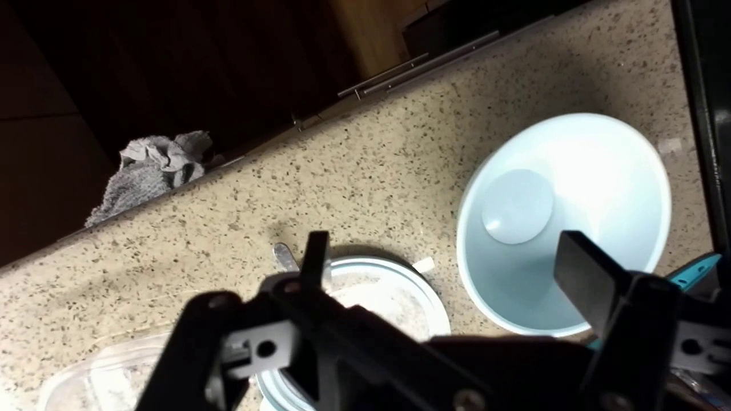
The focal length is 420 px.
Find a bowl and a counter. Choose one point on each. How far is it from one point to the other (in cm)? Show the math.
Bowl: pixel (514, 279), depth: about 39.2 cm
Counter: pixel (371, 188), depth: about 37.7 cm
Difference in the image plane: about 15.9 cm
Depth difference = 39.2 - 37.7 = 1.5 cm
Distance = sqrt(difference in the image plane^2 + depth difference^2) = sqrt(15.9^2 + 1.5^2) = 16.0 cm
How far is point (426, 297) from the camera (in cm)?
40.3
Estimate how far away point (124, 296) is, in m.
0.359
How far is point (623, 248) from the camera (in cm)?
37.4
